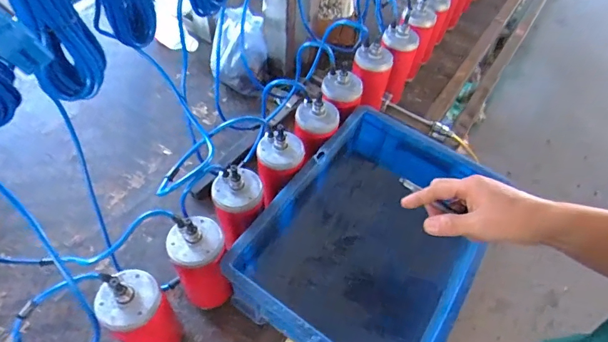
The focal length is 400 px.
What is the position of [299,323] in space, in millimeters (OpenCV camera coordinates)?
(-5, 191, 496)

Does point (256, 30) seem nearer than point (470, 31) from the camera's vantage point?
Yes

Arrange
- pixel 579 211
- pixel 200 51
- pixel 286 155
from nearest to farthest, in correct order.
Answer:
1. pixel 579 211
2. pixel 286 155
3. pixel 200 51

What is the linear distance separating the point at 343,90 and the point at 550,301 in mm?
1286

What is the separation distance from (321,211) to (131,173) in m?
0.392

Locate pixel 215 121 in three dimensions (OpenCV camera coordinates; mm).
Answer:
(-201, -113, 897)

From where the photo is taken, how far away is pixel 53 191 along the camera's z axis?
746 mm

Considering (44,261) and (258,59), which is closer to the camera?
(44,261)

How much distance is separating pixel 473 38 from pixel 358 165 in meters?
0.665

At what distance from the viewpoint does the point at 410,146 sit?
0.718 m

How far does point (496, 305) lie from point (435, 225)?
1.180 meters

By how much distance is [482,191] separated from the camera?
45.6cm

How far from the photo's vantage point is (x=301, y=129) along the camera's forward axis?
67.8 centimetres

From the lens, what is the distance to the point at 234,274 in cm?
53.0

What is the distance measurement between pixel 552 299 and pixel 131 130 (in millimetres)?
1538

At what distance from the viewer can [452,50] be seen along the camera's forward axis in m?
1.113

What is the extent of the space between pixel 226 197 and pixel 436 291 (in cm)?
48.0

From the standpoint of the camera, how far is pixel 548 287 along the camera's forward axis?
1470 mm

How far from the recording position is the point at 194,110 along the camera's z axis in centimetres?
89.8

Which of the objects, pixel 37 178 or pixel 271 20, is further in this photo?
pixel 271 20

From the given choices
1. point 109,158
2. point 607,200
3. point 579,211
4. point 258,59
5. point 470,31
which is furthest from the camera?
point 607,200

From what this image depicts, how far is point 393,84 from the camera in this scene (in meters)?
0.971

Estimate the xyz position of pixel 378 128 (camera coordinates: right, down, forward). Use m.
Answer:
(0.137, -0.077, 0.726)
